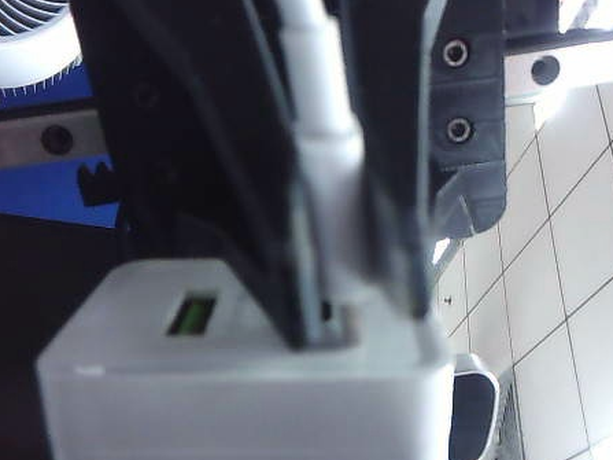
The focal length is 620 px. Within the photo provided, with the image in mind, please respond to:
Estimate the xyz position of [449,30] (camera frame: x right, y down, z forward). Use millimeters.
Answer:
(33, -46, 143)

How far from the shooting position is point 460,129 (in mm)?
148

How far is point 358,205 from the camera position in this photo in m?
0.09

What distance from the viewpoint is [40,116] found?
13.9 cm

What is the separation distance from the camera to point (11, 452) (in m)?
0.48

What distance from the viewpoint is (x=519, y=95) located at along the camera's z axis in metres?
0.15

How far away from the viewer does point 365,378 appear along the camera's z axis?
80 millimetres

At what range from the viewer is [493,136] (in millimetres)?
148

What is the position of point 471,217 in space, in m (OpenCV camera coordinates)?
(0.042, -0.003, 0.157)

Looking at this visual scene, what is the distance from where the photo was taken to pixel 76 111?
5.66 inches

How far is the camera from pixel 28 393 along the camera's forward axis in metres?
0.51
